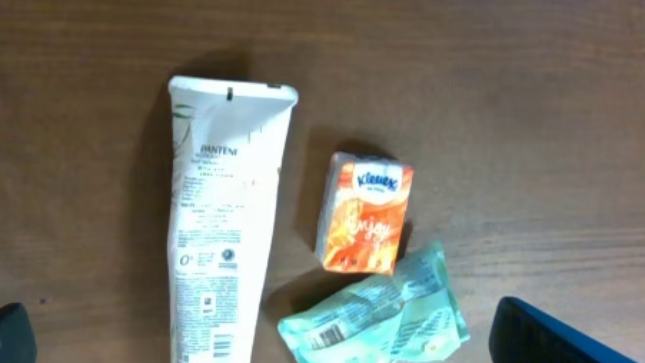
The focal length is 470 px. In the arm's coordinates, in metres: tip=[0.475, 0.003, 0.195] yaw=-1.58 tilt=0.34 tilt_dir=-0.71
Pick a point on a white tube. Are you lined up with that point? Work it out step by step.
White tube: pixel (230, 113)
Going straight down, the gripper lands at: (195, 162)
Offset right in the picture ≈ 0.021 m
Offset up in the picture ≈ 0.027 m
Picture right, in the arm's axes = (cos(yaw), sin(yaw)) = (cos(-1.58), sin(-1.58)) = (-0.009, -1.000)
Picture up, in the arm's axes = (-sin(yaw), cos(yaw)) = (1.000, -0.009)
Move = offset right × picture right + offset up × picture up = 0.021 × (-0.009, -1.000) + 0.027 × (1.000, -0.009) = (0.027, -0.021) m
Target = tip + move = (0.475, 0.003) + (0.027, -0.021) = (0.502, -0.018) m
Distance to move = √(0.027² + (-0.021)²) = 0.034 m
Lined up (within 0.02 m)? 0.034 ≥ 0.02, so no
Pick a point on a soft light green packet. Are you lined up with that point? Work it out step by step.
Soft light green packet: pixel (389, 320)
Going straight down, the gripper lands at: (195, 162)
Offset right in the picture ≈ 0.126 m
Offset up in the picture ≈ -0.113 m
Picture right, in the arm's axes = (cos(yaw), sin(yaw)) = (cos(-1.58), sin(-1.58)) = (-0.009, -1.000)
Picture up, in the arm's axes = (-sin(yaw), cos(yaw)) = (1.000, -0.009)
Move = offset right × picture right + offset up × picture up = 0.126 × (-0.009, -1.000) + (-0.113) × (1.000, -0.009) = (-0.114, -0.125) m
Target = tip + move = (0.475, 0.003) + (-0.114, -0.125) = (0.361, -0.122) m
Distance to move = √((-0.114)² + (-0.125)²) = 0.169 m
Lined up (within 0.02 m)? 0.169 ≥ 0.02, so no
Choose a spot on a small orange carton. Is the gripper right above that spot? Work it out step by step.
Small orange carton: pixel (368, 187)
Going straight down, the gripper lands at: (195, 162)
Offset right in the picture ≈ 0.107 m
Offset up in the picture ≈ -0.021 m
Picture right, in the arm's axes = (cos(yaw), sin(yaw)) = (cos(-1.58), sin(-1.58)) = (-0.009, -1.000)
Picture up, in the arm's axes = (-sin(yaw), cos(yaw)) = (1.000, -0.009)
Move = offset right × picture right + offset up × picture up = 0.107 × (-0.009, -1.000) + (-0.021) × (1.000, -0.009) = (-0.022, -0.107) m
Target = tip + move = (0.475, 0.003) + (-0.022, -0.107) = (0.453, -0.104) m
Distance to move = √((-0.022)² + (-0.107)²) = 0.109 m
Lined up (within 0.02 m)? 0.109 ≥ 0.02, so no
